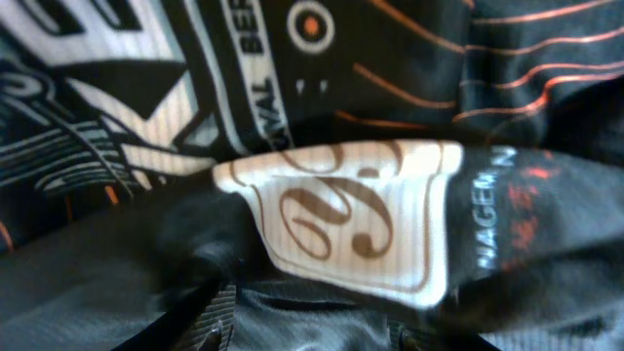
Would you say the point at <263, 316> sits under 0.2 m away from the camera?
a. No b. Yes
b
